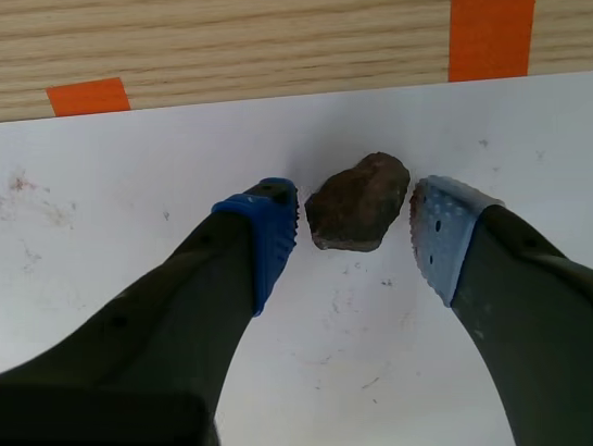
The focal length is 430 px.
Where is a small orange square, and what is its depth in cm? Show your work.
Pixel: (87, 96)
Endpoints: (50, 102), (125, 93)
Size in pixels = √((125 - 50)² + (102 - 93)²) = 76 px
True size ≈ 2.0 cm
Depth = focal length · true size / size in pixels = 430 · 2.0 / 76 = 11.3 cm
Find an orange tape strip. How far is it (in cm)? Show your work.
Pixel: (491, 1)
Endpoints: (451, 1), (535, 4)
Size in pixels = √((535 - 451)² + (4 - 1)²) = 84 px
True size ≈ 2.0 cm
Depth = focal length · true size / size in pixels = 430 · 2.0 / 84 = 10.2 cm
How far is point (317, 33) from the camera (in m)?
0.103
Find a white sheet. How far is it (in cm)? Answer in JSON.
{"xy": [108, 187], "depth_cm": 11.8}
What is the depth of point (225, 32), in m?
0.103
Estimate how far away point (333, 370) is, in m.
0.144
